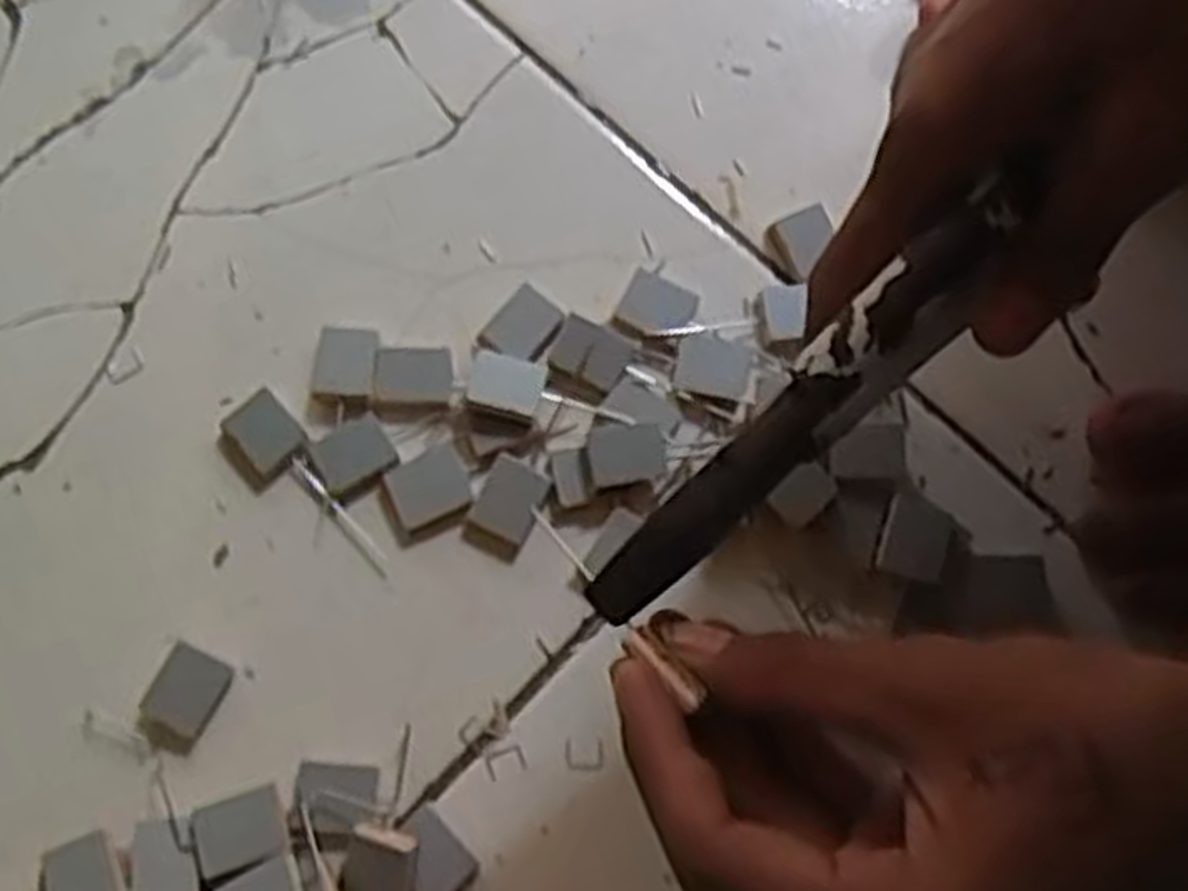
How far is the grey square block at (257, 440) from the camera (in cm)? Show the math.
Edge pixels: (231, 409), (288, 470)
Real size ≈ 2.7 cm
Size in the image = √((288 − 231)² + (470 − 409)²) = 83 px
Focal length ≈ 1230 px
Distance from the camera = focal length × real size ÷ size in the image = 1230 × 2.7 ÷ 83 = 40.0 cm
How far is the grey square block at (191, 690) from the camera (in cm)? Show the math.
Edge pixels: (209, 652), (155, 748)
Real size ≈ 3.3 cm
Size in the image = √((209 − 155)² + (748 − 652)²) = 110 px
Distance from the camera = focal length × real size ÷ size in the image = 1230 × 3.3 ÷ 110 = 36.9 cm
